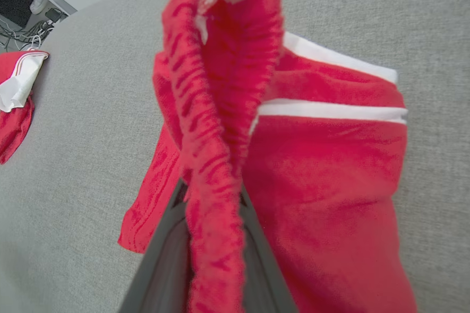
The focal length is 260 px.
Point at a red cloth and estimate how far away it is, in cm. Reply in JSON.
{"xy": [318, 165], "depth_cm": 13.7}
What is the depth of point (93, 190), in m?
0.267
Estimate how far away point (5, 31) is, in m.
1.816
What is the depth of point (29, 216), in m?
0.328
